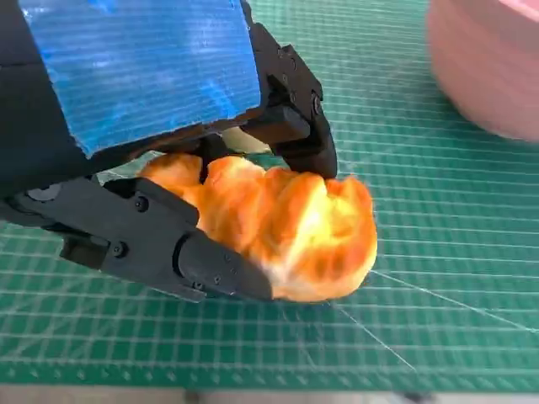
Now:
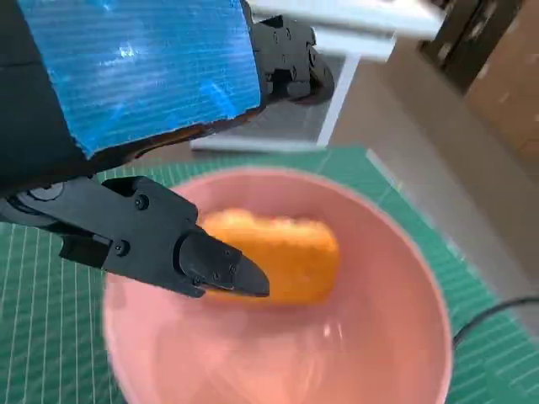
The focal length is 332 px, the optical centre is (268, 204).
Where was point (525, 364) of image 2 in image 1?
out of view
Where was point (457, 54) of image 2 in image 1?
out of view
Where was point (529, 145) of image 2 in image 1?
out of view
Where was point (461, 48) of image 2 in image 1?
out of view
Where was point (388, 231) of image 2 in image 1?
out of view
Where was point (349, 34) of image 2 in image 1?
out of view
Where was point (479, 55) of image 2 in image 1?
out of view
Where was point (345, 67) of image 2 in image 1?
out of view
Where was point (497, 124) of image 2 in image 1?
out of view
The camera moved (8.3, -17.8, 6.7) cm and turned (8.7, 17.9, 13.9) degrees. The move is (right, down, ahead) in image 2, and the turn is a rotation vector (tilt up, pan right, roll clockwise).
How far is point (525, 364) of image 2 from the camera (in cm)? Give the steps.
In image 1: out of view, so can't triangulate
Depth: about 28.3 cm
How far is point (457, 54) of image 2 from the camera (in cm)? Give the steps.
In image 1: out of view, so can't triangulate
Depth: about 256.0 cm
